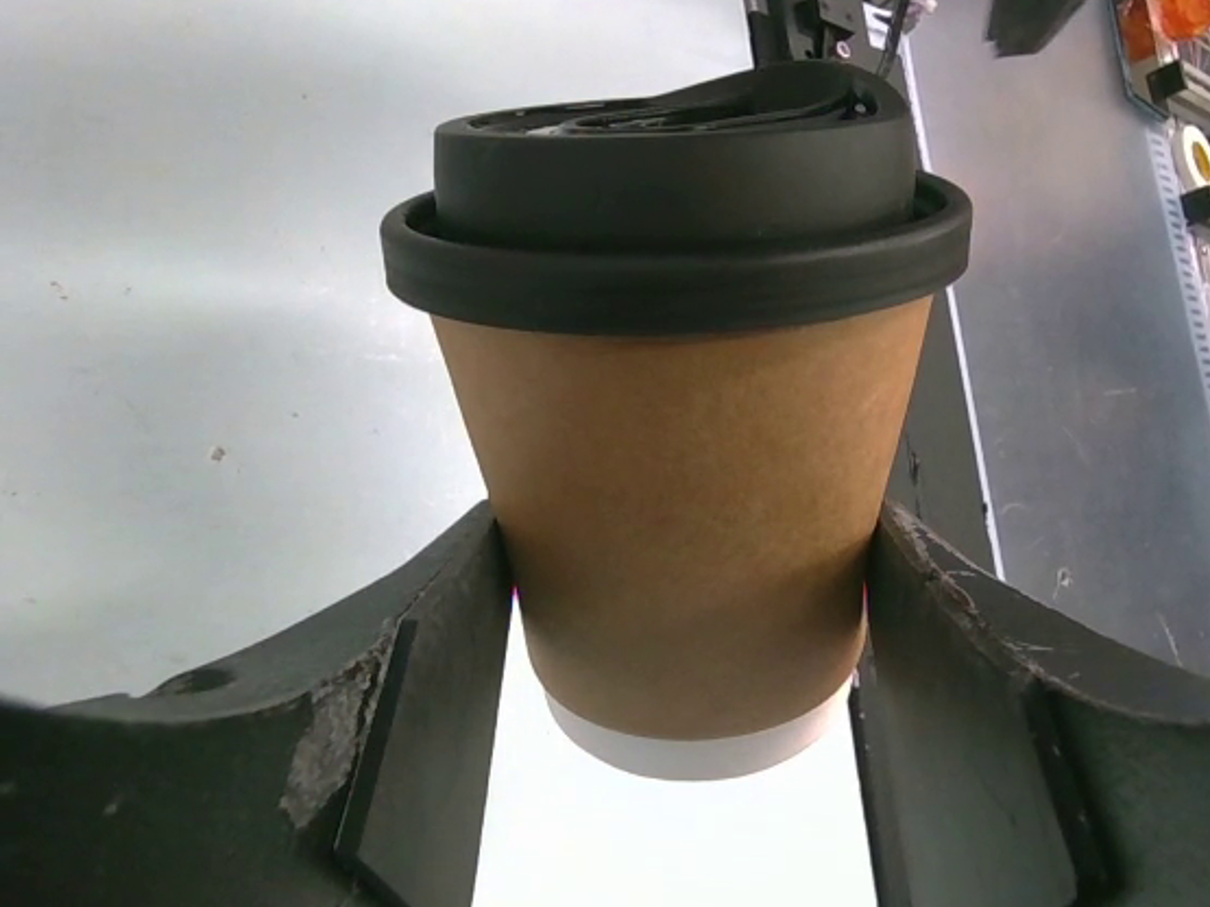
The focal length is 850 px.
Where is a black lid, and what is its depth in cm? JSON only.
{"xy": [748, 201], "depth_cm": 9.6}
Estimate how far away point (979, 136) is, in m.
0.555
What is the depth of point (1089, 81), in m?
0.682
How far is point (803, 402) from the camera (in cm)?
10.9
